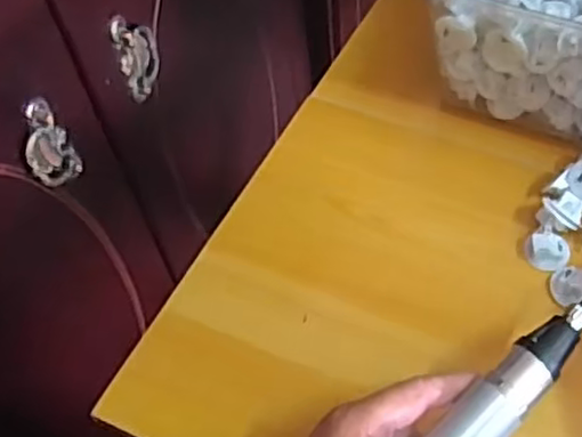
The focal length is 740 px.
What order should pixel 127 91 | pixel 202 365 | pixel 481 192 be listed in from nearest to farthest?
1. pixel 202 365
2. pixel 481 192
3. pixel 127 91

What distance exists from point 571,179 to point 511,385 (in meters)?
0.19

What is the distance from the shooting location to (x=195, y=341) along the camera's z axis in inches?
20.28

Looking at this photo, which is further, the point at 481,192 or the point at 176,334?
the point at 481,192

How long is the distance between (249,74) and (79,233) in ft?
0.90

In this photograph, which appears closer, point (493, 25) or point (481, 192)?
point (493, 25)

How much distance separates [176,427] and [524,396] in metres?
0.21

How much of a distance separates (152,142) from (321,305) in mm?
279

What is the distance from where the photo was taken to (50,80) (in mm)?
573

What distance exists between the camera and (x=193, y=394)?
499mm

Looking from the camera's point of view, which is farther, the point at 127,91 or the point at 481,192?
the point at 127,91

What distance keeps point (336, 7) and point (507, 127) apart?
372 millimetres

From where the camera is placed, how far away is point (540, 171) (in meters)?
0.57

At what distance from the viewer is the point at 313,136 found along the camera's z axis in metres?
0.61

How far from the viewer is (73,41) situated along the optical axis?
1.888ft

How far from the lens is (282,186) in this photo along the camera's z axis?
584mm

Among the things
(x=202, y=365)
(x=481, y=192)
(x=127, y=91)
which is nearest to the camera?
(x=202, y=365)

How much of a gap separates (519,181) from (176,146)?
0.35m

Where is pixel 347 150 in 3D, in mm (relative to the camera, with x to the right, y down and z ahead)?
(47, -56, 604)

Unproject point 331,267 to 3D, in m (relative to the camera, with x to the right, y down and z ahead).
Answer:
(0.030, 0.035, 0.545)

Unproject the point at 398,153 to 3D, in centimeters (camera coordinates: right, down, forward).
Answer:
(8.9, -5.4, 60.2)

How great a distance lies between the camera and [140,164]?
2.347ft

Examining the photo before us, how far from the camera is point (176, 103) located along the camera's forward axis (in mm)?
729
